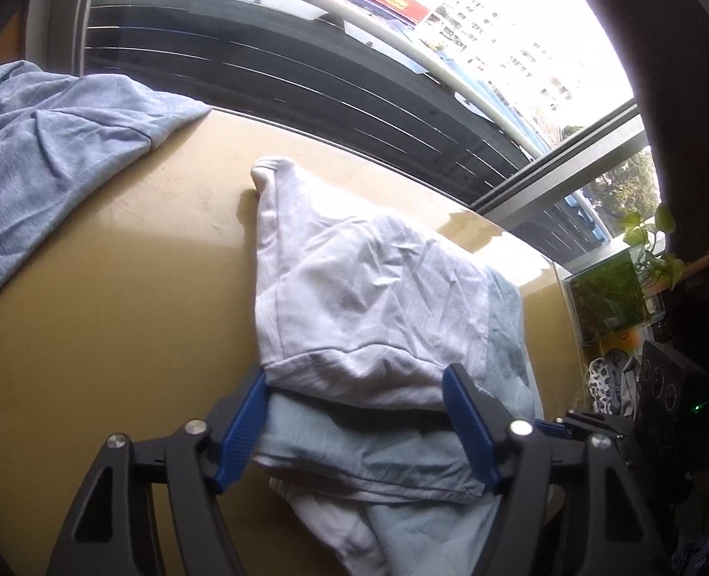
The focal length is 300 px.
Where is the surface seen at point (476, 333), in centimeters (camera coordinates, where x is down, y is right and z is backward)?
(2.8, 7.7, -17.5)

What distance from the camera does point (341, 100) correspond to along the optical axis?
466 mm

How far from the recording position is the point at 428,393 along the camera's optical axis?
135 millimetres

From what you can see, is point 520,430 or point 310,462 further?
point 310,462

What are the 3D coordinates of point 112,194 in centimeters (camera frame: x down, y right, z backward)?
(-5.3, -13.5, -11.7)

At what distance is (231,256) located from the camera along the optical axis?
0.147m

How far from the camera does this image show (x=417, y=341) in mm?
145

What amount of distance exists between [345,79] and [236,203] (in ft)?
1.352

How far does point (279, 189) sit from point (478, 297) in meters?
0.143

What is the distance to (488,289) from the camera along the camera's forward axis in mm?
201

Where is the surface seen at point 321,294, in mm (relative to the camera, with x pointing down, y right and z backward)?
(3, -14, -127)

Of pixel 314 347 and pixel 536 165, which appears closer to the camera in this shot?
pixel 314 347

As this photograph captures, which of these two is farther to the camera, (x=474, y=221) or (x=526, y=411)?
(x=474, y=221)

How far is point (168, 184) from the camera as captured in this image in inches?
5.47

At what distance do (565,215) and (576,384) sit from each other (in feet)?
2.098

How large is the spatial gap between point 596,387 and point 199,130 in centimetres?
60.4

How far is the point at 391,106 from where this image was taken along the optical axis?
1.581 ft

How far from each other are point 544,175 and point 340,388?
0.530 m

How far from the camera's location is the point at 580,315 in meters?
0.404

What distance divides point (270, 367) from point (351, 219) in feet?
0.280

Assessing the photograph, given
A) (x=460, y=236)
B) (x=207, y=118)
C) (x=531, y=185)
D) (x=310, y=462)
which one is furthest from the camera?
(x=531, y=185)

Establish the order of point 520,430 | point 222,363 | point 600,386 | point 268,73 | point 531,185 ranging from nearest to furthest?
point 520,430, point 222,363, point 600,386, point 268,73, point 531,185

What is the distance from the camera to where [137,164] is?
0.428 ft
